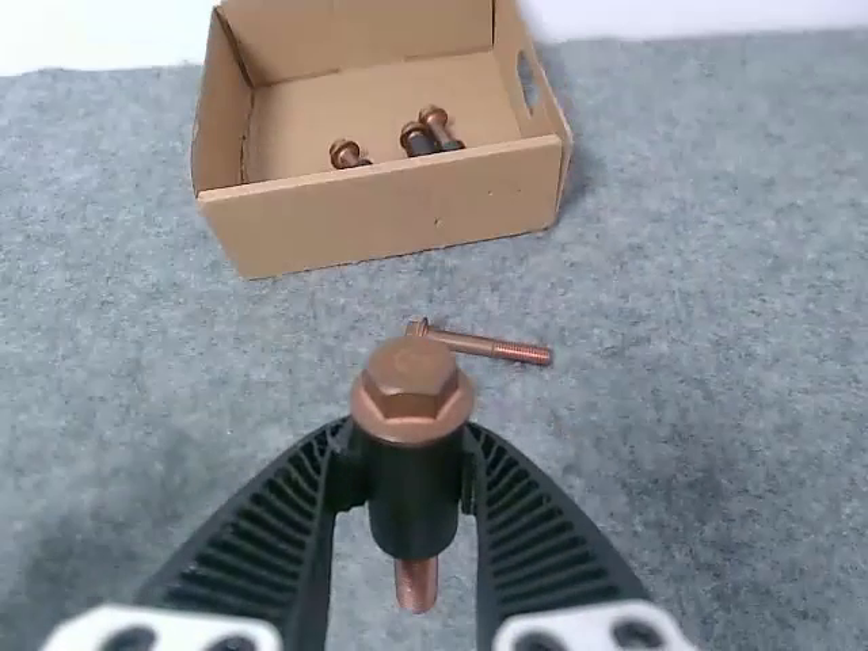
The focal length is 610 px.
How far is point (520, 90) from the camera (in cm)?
39.9
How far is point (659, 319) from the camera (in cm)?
32.6
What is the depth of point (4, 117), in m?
0.460
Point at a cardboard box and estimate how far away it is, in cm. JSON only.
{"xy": [303, 73], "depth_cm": 45.0}
